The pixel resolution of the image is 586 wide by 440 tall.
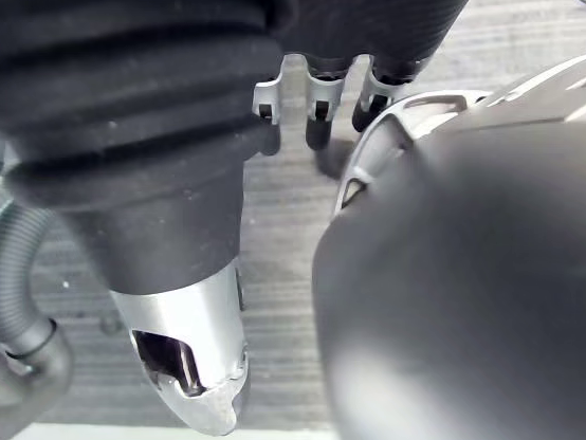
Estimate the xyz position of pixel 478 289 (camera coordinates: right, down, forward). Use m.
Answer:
(0.034, 0.013, 0.059)

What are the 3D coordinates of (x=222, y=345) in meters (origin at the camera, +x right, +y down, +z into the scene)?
(-0.015, 0.026, 0.065)

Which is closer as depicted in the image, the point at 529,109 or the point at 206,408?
the point at 206,408

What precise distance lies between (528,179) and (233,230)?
0.193ft

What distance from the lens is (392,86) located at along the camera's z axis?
146 millimetres

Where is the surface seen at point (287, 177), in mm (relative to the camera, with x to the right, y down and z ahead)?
(-10, -74, 556)

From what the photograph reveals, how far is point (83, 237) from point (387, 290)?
2.47 inches

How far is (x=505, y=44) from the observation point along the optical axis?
0.505 metres

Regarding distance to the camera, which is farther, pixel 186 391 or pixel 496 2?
pixel 496 2

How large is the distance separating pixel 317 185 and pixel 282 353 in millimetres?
322

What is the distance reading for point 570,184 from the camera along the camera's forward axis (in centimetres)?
5.8

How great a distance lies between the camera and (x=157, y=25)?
4.9 centimetres

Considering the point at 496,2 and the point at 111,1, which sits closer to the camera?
the point at 111,1

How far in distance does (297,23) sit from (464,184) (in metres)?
0.055

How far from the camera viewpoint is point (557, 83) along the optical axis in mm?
122

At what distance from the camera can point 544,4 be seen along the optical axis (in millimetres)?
494

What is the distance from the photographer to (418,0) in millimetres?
66

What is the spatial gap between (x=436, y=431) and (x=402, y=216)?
0.176 ft

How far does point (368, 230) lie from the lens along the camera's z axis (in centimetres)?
12.3

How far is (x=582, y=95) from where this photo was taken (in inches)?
4.09

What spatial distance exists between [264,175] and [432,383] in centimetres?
52.0

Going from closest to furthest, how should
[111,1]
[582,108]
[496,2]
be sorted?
1. [111,1]
2. [582,108]
3. [496,2]

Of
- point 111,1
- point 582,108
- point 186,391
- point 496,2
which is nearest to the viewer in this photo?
point 111,1
